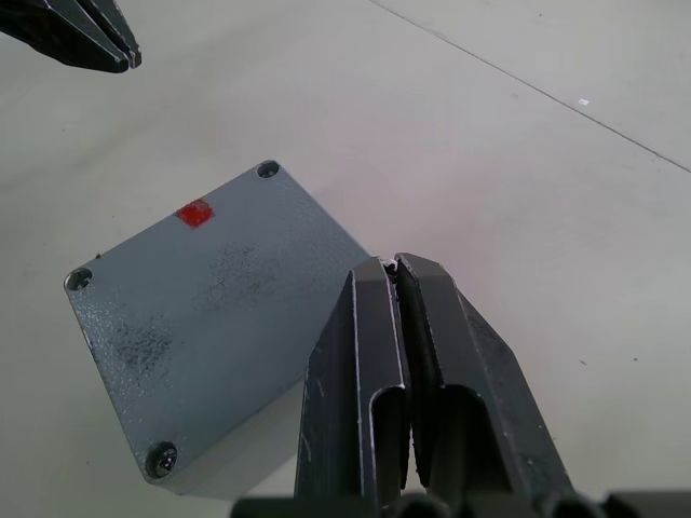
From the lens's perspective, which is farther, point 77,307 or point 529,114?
point 529,114

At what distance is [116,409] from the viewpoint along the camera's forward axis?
104 mm

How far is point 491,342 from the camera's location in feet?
0.22

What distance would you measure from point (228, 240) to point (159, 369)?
0.04 metres

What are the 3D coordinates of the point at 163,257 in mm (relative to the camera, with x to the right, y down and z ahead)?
(-55, 0, 128)

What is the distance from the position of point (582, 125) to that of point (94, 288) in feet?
0.82

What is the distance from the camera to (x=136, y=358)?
11.1 centimetres

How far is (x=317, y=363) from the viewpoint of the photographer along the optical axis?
6.7 cm

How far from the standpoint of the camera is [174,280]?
0.404ft

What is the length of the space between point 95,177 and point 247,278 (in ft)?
0.53

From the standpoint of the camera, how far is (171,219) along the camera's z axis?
0.14 m

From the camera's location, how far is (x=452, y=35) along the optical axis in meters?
0.30

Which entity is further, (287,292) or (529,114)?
(529,114)

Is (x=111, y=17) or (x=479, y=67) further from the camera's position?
(x=479, y=67)

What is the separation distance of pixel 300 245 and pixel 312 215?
0.01 metres

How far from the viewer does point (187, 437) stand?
3.91 inches

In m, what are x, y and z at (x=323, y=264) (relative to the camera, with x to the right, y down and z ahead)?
(-0.006, 0.003, 0.124)

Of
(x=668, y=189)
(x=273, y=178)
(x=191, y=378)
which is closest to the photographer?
(x=191, y=378)

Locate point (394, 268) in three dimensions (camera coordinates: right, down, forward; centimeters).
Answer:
(1.2, 0.3, 10.1)

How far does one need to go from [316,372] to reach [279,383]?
0.04 meters

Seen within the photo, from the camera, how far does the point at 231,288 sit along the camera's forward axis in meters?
0.12

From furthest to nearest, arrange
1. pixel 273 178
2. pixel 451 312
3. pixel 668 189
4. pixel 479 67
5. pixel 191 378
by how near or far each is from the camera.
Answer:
pixel 479 67
pixel 668 189
pixel 273 178
pixel 191 378
pixel 451 312

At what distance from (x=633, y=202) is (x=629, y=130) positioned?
0.186 feet
